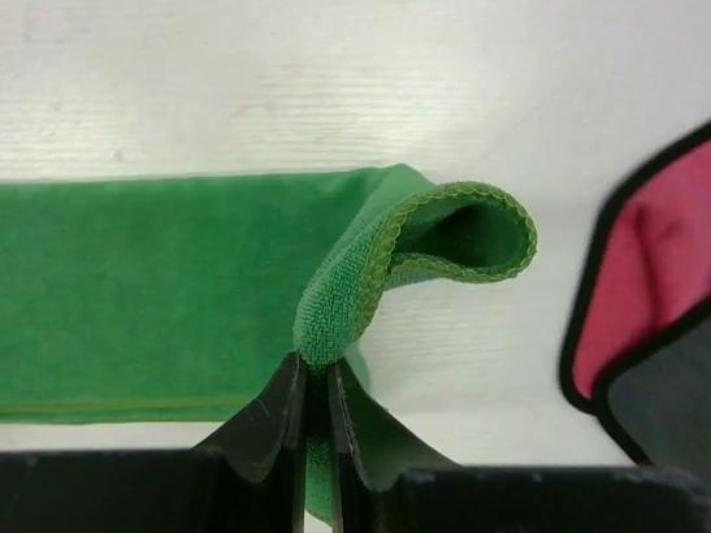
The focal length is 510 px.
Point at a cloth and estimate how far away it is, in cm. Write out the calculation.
Location: (657, 260)
Opposite edges: (603, 210), (695, 303)
Span in the image = sqrt((695 - 603)^2 + (303 - 210)^2) = 131 px
Real span: about 7.7 cm
Depth = focal length * real span / span in the image = 510 * 7.7 / 131 = 30.0 cm
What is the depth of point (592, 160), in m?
0.295
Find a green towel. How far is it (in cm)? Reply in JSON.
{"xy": [82, 302], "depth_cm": 29.3}
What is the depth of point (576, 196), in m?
0.300
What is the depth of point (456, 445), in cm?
33.7
